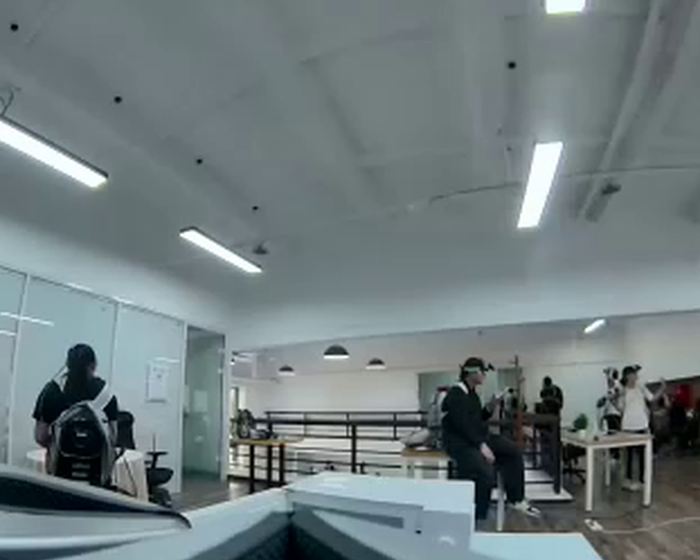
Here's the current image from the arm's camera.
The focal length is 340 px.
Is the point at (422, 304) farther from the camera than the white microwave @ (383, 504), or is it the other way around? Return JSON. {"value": "point at (422, 304)"}
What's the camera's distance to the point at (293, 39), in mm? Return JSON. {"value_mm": 2349}
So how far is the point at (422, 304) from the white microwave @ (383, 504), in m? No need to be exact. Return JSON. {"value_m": 3.94}
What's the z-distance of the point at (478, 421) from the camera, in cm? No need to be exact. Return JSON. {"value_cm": 285}
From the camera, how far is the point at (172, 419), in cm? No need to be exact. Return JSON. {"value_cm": 365}
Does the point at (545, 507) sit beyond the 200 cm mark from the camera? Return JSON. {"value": true}
